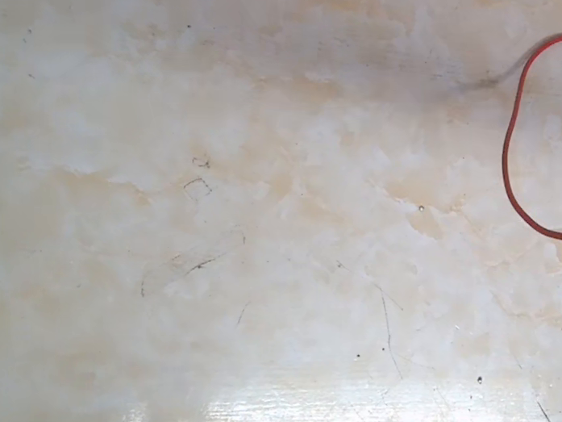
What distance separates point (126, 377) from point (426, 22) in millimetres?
284

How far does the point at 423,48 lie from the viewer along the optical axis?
0.35 meters

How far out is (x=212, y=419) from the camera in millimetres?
362

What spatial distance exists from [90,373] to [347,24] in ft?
0.84

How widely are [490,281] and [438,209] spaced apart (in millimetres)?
63

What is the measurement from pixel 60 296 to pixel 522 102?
12.44 inches

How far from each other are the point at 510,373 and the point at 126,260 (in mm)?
270

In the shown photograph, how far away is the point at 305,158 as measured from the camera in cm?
35.4

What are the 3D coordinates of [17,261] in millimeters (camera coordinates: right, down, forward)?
(-145, 29, 355)

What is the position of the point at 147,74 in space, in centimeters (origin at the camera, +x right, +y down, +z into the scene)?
(-7.2, -7.3, 35.0)

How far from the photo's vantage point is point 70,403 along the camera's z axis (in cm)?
36.0

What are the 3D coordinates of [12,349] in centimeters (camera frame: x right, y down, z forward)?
(-15.1, 7.8, 35.7)

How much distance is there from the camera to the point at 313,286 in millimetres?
359

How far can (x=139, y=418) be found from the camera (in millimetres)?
361

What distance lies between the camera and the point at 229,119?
0.35m

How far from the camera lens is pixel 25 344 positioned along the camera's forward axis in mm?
357

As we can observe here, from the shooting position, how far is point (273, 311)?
359mm

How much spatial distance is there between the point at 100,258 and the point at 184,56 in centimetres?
12.3
